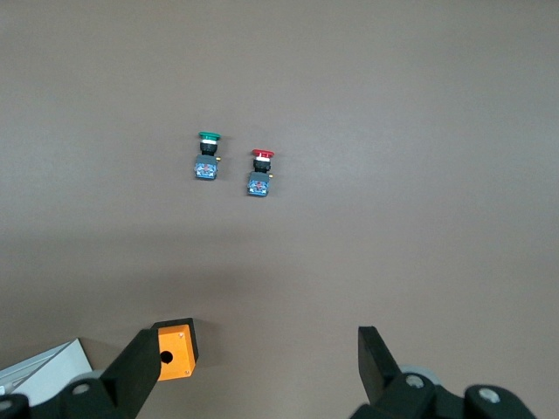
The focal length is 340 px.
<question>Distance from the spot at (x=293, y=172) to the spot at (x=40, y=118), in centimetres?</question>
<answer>Just about 45.2 centimetres.</answer>
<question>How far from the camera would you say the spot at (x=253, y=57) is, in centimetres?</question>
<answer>I'd estimate 58.6 centimetres.</answer>
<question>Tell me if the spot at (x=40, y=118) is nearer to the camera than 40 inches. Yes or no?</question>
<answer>Yes</answer>
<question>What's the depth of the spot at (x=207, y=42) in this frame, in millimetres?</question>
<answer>582 millimetres or so.</answer>
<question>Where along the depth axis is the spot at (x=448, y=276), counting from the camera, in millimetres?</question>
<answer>The camera is 627 millimetres from the spot at (x=448, y=276).</answer>
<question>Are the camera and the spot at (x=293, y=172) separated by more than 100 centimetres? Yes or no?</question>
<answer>No</answer>
